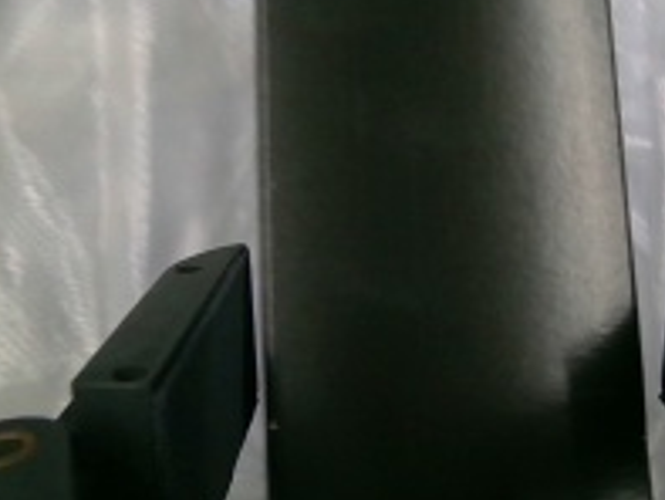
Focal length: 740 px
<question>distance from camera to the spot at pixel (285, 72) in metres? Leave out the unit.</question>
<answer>0.084</answer>
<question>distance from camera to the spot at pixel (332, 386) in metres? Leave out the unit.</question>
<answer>0.079</answer>
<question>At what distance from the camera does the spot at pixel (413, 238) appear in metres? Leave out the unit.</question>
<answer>0.081</answer>
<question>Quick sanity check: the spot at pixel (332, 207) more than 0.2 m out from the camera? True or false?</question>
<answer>False.</answer>
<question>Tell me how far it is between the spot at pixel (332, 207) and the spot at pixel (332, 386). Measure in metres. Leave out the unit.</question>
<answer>0.019</answer>
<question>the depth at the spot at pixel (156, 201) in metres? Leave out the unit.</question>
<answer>0.138</answer>
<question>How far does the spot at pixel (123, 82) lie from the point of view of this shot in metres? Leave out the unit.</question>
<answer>0.140</answer>
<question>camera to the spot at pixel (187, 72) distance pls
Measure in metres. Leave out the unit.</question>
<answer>0.143</answer>
